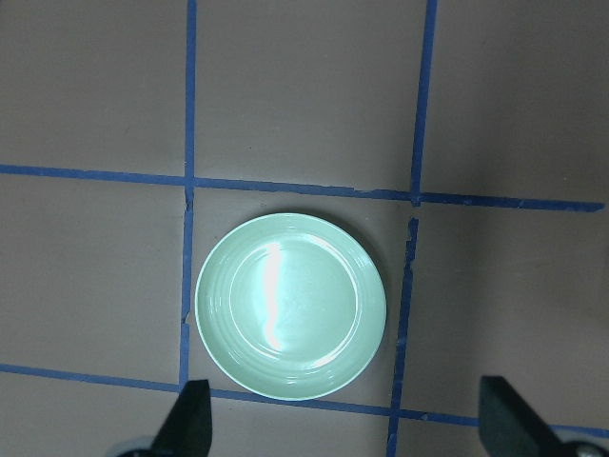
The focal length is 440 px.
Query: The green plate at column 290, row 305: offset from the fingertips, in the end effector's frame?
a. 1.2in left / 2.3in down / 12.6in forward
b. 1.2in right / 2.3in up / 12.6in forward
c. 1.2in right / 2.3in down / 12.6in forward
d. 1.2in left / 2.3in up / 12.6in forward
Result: a.
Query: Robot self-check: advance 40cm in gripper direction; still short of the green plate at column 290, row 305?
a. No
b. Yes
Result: a.
